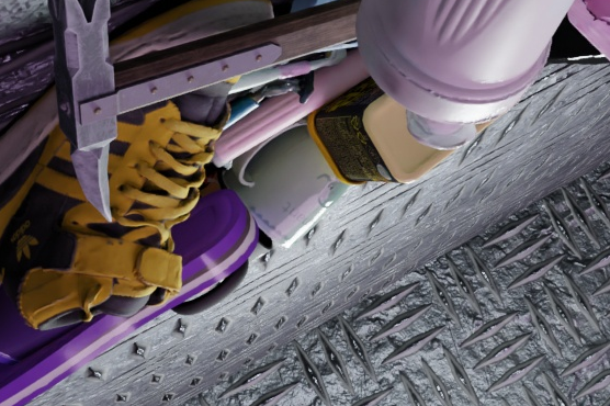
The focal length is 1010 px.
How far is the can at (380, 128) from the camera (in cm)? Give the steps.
Endpoints: (326, 104), (415, 181)
Actual span: about 9.1 cm
Apparent span = sqrt((415 - 326)^2 + (181 - 104)^2) = 118 px
Distance = focal length * actual span / apparent span = 1010 * 9.1 / 118 = 77.9 cm
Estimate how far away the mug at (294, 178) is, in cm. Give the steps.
Endpoints: (266, 245), (350, 186)
Actual span: about 8.4 cm
Apparent span = sqrt((350 - 266)^2 + (245 - 186)^2) = 103 px
Distance = focal length * actual span / apparent span = 1010 * 8.4 / 103 = 82.4 cm
